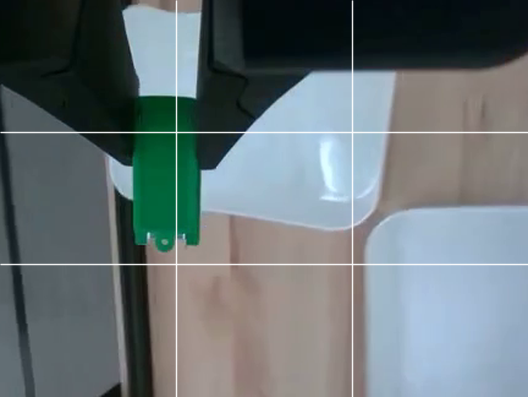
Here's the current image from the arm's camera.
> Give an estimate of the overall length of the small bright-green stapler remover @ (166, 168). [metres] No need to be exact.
0.04 m.
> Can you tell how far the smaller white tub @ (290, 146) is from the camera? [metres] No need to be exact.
0.25 m.
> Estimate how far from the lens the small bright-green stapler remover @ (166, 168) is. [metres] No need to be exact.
0.10 m.
